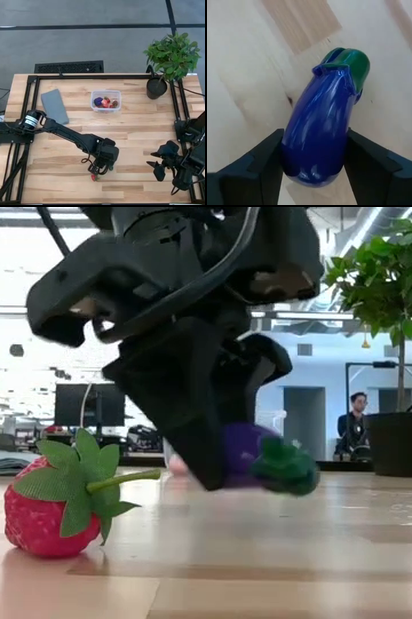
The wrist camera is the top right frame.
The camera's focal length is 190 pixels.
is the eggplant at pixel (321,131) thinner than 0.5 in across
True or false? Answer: False.
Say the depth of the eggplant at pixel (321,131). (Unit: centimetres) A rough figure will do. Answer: Around 8 cm.
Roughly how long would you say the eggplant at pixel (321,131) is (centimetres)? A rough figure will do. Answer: Around 7 cm.
